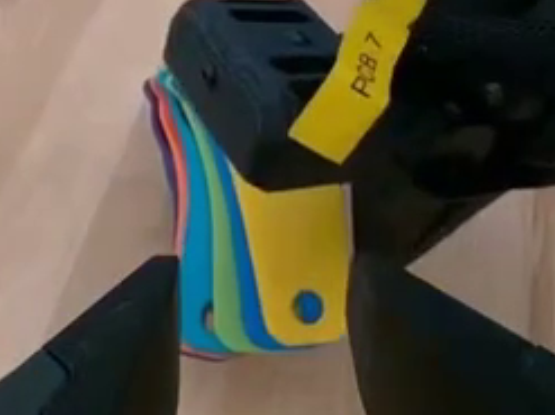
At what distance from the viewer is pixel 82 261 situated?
309 millimetres

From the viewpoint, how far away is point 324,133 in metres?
0.15

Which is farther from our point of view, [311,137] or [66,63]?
[66,63]

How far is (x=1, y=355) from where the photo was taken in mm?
284

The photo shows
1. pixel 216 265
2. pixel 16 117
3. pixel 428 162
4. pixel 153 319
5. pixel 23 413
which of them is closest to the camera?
pixel 23 413

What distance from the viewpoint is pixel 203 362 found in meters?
0.29

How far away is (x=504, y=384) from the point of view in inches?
2.74

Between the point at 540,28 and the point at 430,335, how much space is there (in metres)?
0.10

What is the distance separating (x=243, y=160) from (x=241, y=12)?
0.04m

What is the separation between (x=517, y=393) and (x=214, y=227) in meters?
0.18

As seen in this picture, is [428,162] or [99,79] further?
[99,79]

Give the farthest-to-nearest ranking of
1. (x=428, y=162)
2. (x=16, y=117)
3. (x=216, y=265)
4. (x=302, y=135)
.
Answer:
(x=16, y=117) → (x=216, y=265) → (x=428, y=162) → (x=302, y=135)

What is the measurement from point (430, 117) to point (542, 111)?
26mm

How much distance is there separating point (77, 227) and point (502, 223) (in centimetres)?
18.6

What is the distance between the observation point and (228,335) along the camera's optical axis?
23.8cm

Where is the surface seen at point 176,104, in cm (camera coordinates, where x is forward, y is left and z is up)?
(27.1, 3.9, 3.9)

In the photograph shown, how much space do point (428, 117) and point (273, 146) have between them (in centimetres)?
5.4

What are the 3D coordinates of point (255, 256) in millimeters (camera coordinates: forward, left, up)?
(236, 8, -16)

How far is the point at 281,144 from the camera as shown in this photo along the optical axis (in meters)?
0.15

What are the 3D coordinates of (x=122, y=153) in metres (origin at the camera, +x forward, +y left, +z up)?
(0.340, 0.074, 0.026)

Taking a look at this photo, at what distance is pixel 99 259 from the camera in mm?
310

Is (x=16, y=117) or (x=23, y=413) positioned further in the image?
(x=16, y=117)

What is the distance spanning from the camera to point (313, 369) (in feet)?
0.95
